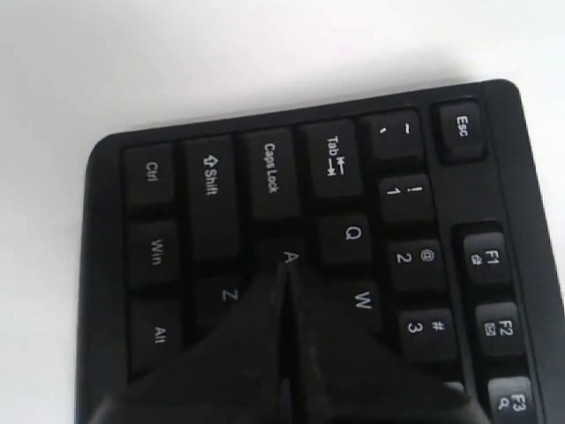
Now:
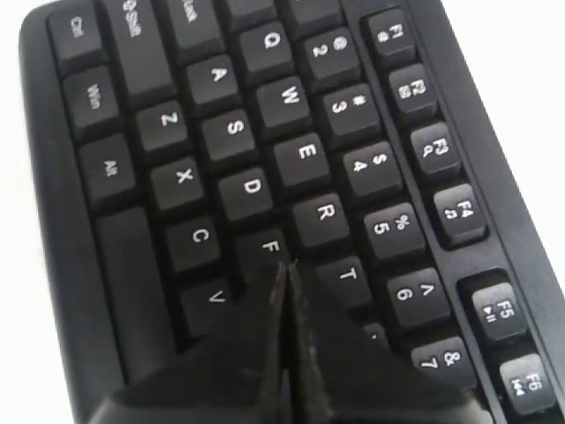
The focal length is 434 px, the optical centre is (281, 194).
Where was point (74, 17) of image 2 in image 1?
[151, 161]
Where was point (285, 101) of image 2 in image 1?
[358, 308]
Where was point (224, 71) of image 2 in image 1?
[298, 257]
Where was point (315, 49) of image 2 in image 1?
[401, 257]
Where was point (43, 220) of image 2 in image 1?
[78, 373]
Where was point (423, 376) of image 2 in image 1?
on the gripper
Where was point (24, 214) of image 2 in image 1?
[59, 348]
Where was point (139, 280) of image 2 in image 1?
out of view
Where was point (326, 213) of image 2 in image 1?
out of view
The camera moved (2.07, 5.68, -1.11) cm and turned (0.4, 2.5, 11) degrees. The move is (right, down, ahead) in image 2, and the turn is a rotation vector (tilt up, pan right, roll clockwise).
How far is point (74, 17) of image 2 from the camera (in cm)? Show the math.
Match in image 1: (151, 161)
Lens distortion: small
Corrected for the turn = (151, 161) rotated by (-0.4, -2.5, -11) degrees = (127, 191)
Parallax in y = 191 - 17 = 174 px
Pixels from centre = 191 - 194 = -3 px
Depth = (focal length × move down - pixels from centre × move ahead) / parallax = (434 × 5.68 - (-3) × (-1.11)) / 174 = (2465.12 - 3.33) / 174 = 2461.79 / 174 = 14.1 cm
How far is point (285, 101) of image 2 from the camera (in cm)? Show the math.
Match in image 1: (358, 308)
Lens distortion: small
Corrected for the turn = (358, 308) rotated by (-0.4, -2.5, -11) degrees = (359, 295)
Parallax in y = 295 - 101 = 194 px
Pixels from centre = 295 - 194 = 101 px
Depth = (focal length × move down - pixels from centre × move ahead) / parallax = (434 × 5.68 - 101 × (-1.11)) / 194 = (2465.12 - (-112.11)) / 194 = 2577.23 / 194 = 13.3 cm
